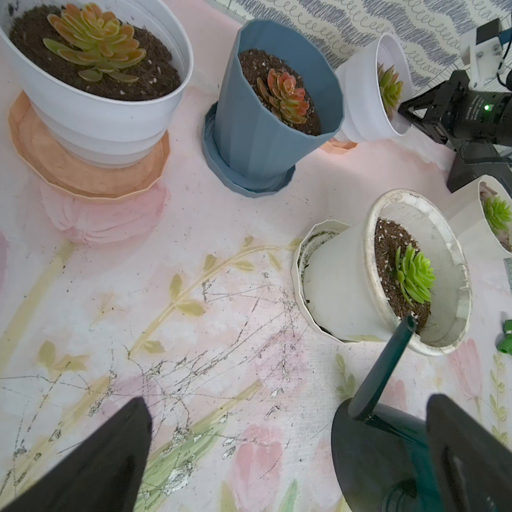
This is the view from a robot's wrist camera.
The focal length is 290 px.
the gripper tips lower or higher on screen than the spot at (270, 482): higher
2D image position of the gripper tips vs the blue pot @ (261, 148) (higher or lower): lower
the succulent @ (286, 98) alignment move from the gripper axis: left: 0.002 meters and up: 0.084 meters
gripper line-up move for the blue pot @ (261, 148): left: 0.029 meters and up: 0.039 meters
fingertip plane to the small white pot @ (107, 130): 0.181 meters
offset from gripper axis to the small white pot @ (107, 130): left: 0.143 meters and up: 0.064 meters
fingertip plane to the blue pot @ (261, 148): 0.260 meters
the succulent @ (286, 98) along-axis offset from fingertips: 0.290 meters
